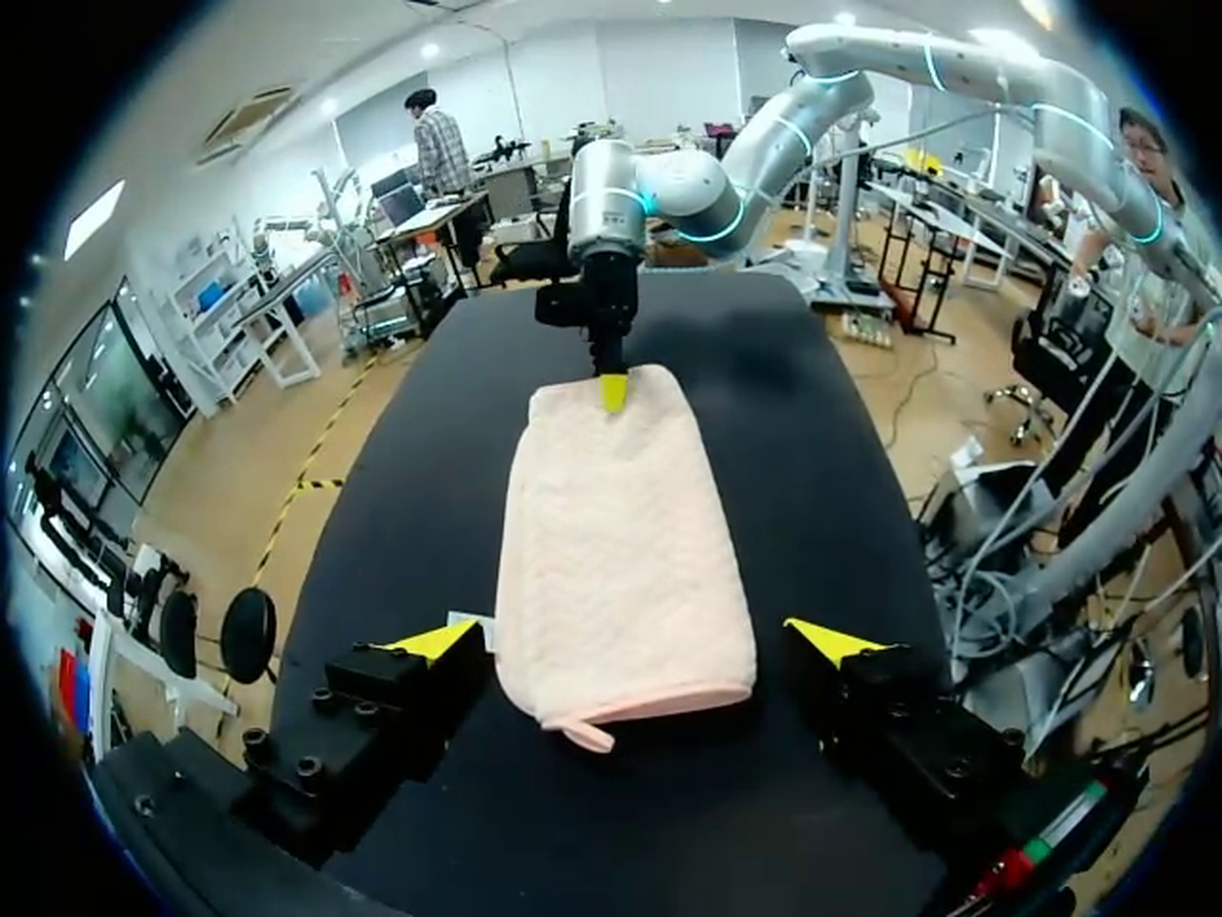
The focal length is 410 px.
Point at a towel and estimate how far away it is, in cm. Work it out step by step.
Pixel: (619, 554)
Endpoints: (496, 589), (728, 531)
Span in pixels = sqrt((728 - 496)**2 + (589 - 531)**2) = 239 px
Physical span ~ 20.5 cm
Distance = focal length * physical span / span in pixels = 410 * 20.5 / 239 = 35.2 cm
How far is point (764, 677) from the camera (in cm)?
27.1
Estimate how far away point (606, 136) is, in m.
2.556
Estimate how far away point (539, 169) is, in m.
2.672
